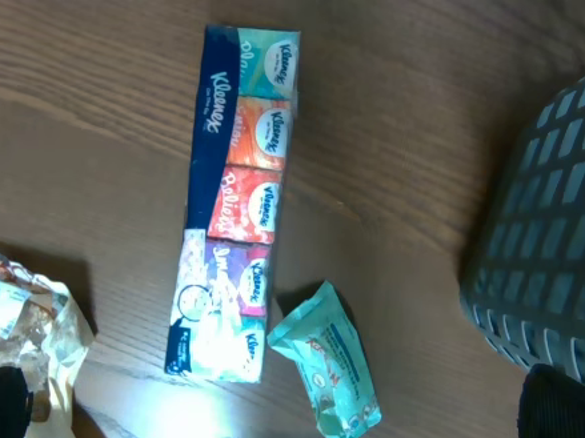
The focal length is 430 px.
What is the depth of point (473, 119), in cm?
38.3
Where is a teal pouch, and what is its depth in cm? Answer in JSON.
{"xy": [315, 337], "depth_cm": 33.1}
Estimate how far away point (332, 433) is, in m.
0.34
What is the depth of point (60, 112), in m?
0.38
